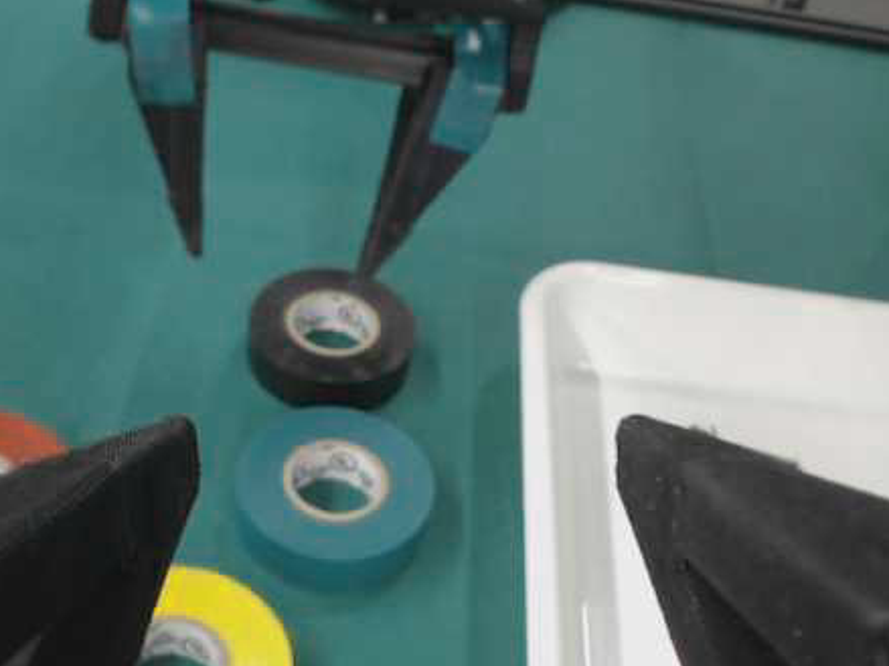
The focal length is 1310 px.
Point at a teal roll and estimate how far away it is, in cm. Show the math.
Position in the image: (335, 486)
Edges: (238, 466), (422, 527)
Size in pixels = sqrt((422 - 238)**2 + (527 - 466)**2) = 194 px
Actual size ~ 6.7 cm
Depth = focal length * actual size / size in pixels = 1310 * 6.7 / 194 = 45.2 cm
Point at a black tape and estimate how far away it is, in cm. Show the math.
Position in the image: (312, 308)
Edges: (249, 335), (413, 341)
Size in pixels = sqrt((413 - 249)**2 + (341 - 335)**2) = 164 px
Actual size ~ 6.2 cm
Depth = focal length * actual size / size in pixels = 1310 * 6.2 / 164 = 49.5 cm
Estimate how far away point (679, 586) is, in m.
0.135
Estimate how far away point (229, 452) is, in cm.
47.9
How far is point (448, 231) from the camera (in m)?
0.588
